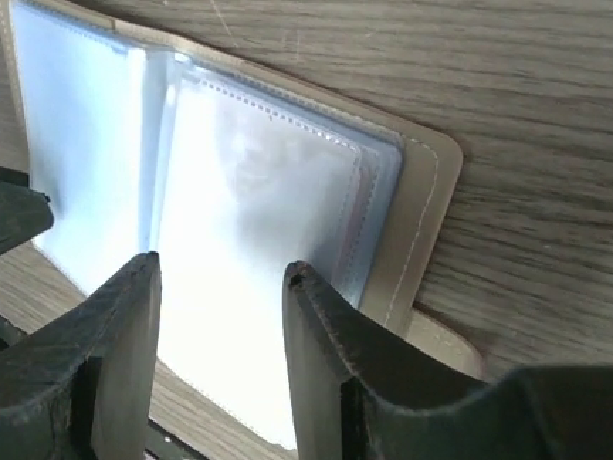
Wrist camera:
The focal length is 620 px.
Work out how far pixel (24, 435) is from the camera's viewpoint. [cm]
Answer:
It's about 5.0 cm away.
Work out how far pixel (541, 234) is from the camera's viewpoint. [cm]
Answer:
It's about 12.4 cm away.
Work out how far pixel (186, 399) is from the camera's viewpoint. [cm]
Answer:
It's about 21.5 cm away.
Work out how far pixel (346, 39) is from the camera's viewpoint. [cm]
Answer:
It's about 13.3 cm away.
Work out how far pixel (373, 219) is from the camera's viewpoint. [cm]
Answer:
It's about 14.1 cm away.
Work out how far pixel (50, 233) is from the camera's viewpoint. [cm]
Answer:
It's about 21.8 cm away.
